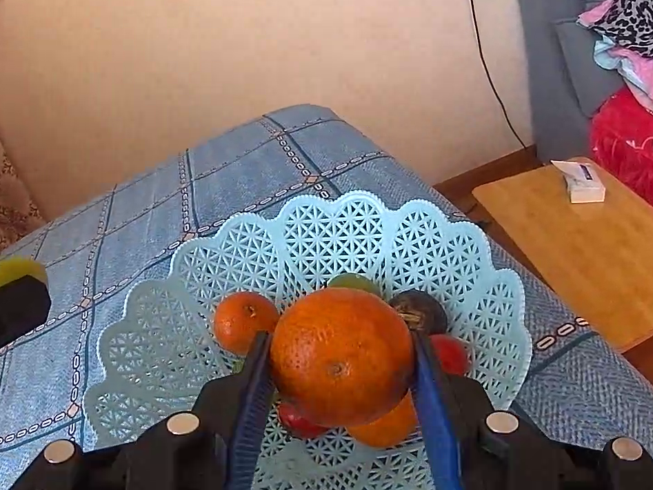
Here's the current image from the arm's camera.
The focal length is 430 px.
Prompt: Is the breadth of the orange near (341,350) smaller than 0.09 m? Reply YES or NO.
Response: YES.

